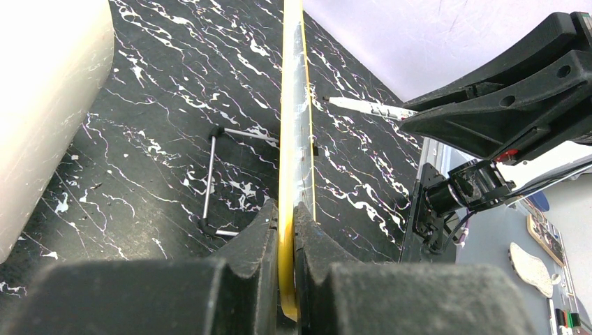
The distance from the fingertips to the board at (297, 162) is 2.3 cm.
